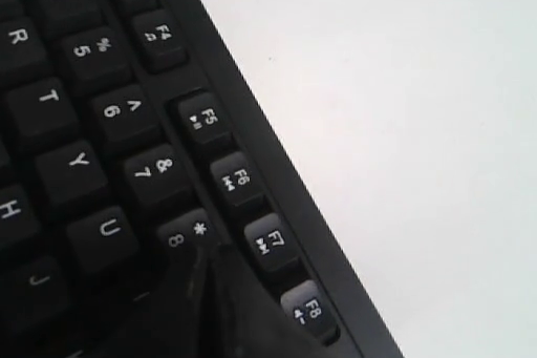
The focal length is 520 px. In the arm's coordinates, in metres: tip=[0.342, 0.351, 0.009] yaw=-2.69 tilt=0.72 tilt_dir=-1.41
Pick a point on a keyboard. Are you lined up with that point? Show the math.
Keyboard: pixel (67, 128)
Going straight down, the gripper lands at: (202, 311)
Error right in the image ≈ -0.035 m
Error up in the image ≈ 0.044 m
Image right, in the arm's axes = (cos(yaw), sin(yaw)) = (cos(-2.69), sin(-2.69)) = (-0.900, -0.436)
Image up, in the arm's axes = (-sin(yaw), cos(yaw)) = (0.436, -0.900)
Move = error right * image right + error up * image up = -0.035 * (-0.900, -0.436) + 0.044 * (0.436, -0.900) = (0.051, -0.024) m
Target = tip + move = (0.342, 0.351) + (0.051, -0.024) = (0.393, 0.327) m
Distance to move = sqrt(0.051^2 + (-0.024)^2) = 0.056 m
Lined up (within 0.02 m)? 0.056 >= 0.02, so no
